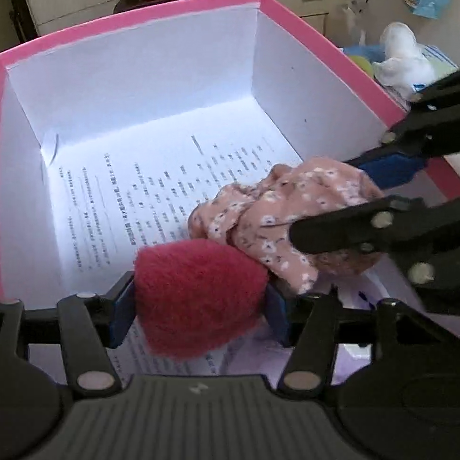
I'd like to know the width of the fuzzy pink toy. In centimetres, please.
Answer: 4.7 centimetres.
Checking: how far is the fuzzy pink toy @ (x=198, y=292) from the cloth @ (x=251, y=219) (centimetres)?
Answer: 3.5 centimetres.
